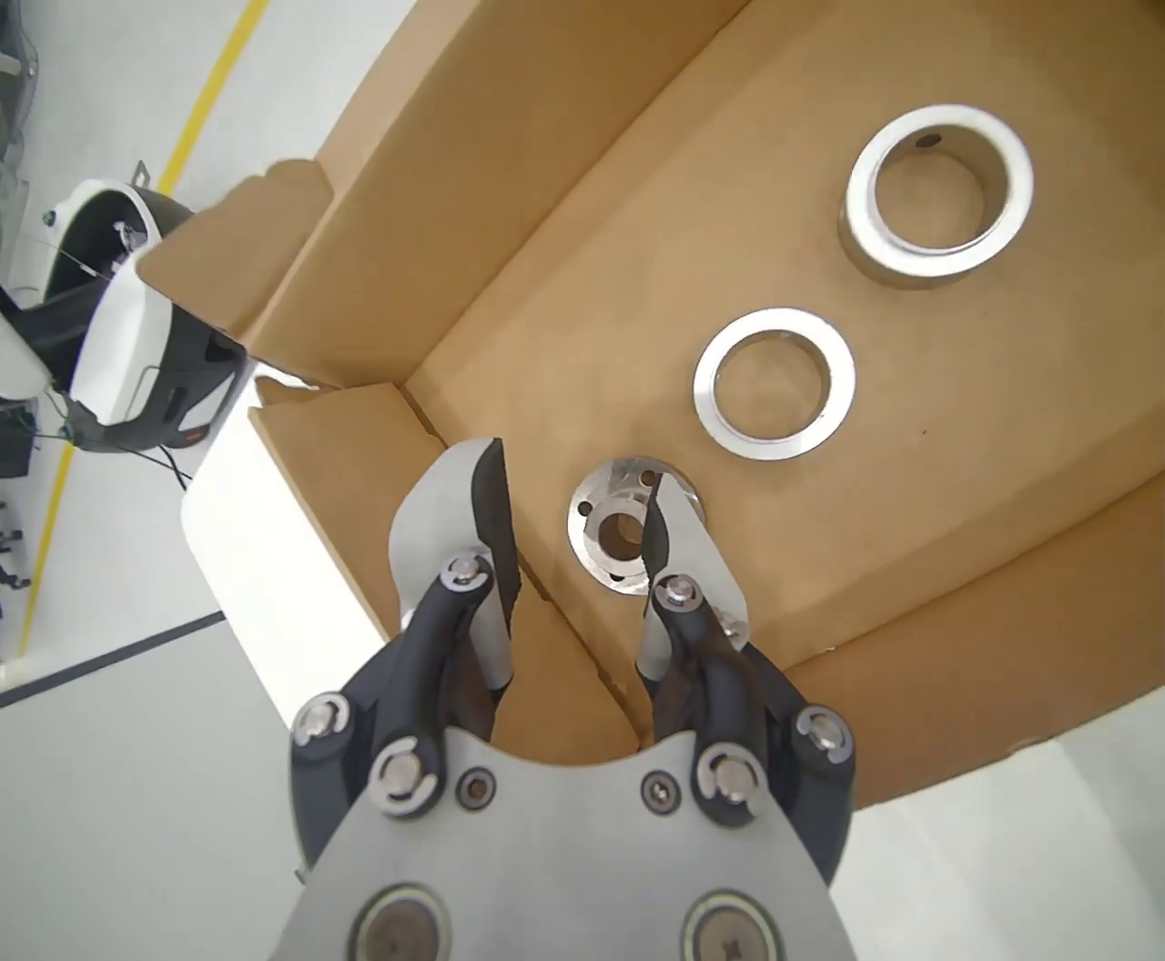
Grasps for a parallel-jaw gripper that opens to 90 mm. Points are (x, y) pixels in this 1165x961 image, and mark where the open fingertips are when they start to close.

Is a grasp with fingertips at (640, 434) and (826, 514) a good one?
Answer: No

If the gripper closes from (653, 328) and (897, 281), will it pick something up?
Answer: No

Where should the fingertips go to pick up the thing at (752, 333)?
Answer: [[674, 351], [875, 427]]

